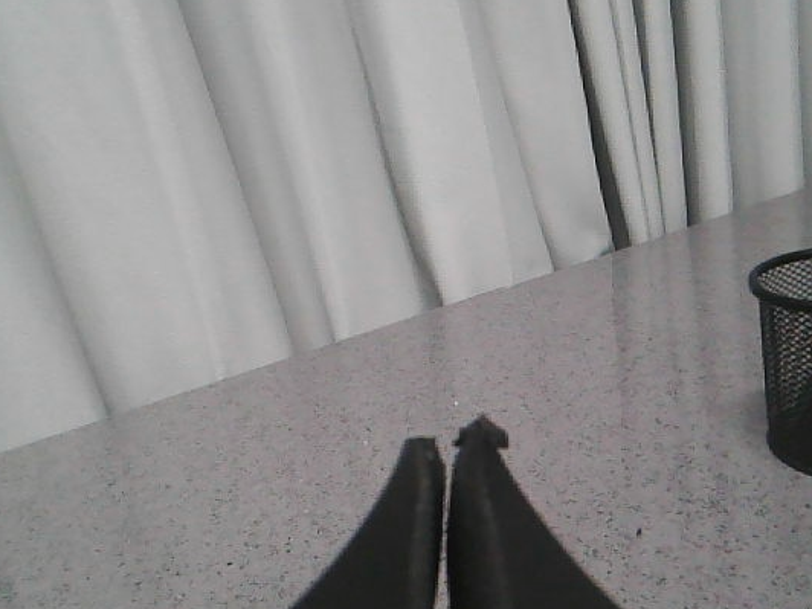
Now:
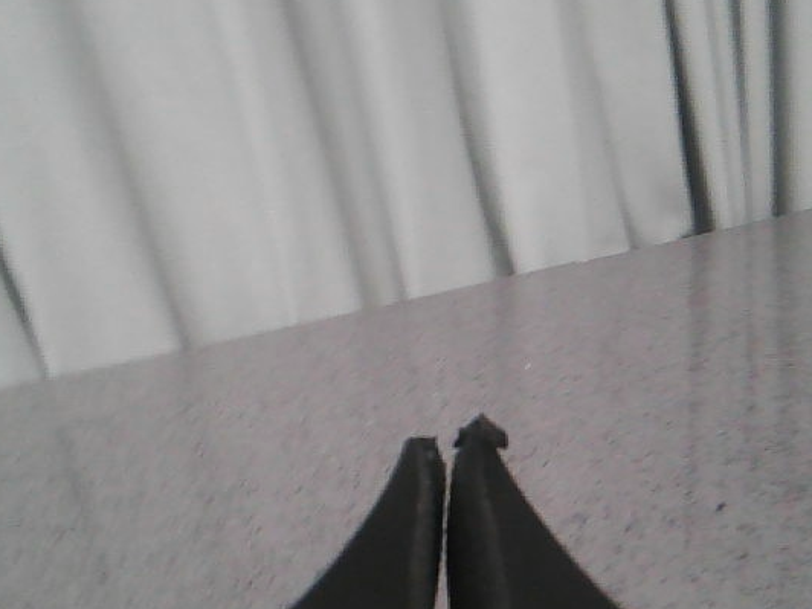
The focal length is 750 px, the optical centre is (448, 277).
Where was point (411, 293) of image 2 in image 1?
[340, 335]
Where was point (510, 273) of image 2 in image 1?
[438, 305]
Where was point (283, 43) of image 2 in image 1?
[184, 102]
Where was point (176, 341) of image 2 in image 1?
[99, 411]
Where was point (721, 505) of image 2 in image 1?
[640, 530]
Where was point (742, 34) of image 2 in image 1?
[638, 54]
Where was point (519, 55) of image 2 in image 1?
[424, 94]
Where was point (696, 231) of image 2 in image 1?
[614, 247]
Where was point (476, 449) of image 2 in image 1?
on the gripper
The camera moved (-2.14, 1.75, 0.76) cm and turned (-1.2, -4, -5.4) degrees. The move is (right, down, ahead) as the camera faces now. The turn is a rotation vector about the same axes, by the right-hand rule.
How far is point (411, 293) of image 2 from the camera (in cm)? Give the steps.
Match in image 1: (340, 335)
Lens distortion: small
Without the rotation = (340, 335) rotated by (1.2, 4, 5.4) degrees = (389, 311)
Disparity in x = 389 − 411 = -22 px
Pixels from centre = 389 − 448 = -59 px
Depth = (focal length × move right − pixels from centre × move ahead) / disparity = (750 × (-2.14) − (-59) × 0.76) / (-22) = (-1605 − (-44.84)) / (-22) = -1560.16 / (-22) = 70.9 cm
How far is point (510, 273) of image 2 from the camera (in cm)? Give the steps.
Match in image 1: (438, 305)
Lens distortion: small
Without the rotation = (438, 305) rotated by (1.2, 4, 5.4) degrees = (488, 291)
Disparity in x = 488 − 510 = -22 px
Pixels from centre = 488 − 448 = 40 px
Depth = (focal length × move right − pixels from centre × move ahead) / disparity = (750 × (-2.14) − 40 × 0.76) / (-22) = (-1605 − 30.4) / (-22) = -1635.4 / (-22) = 74.3 cm
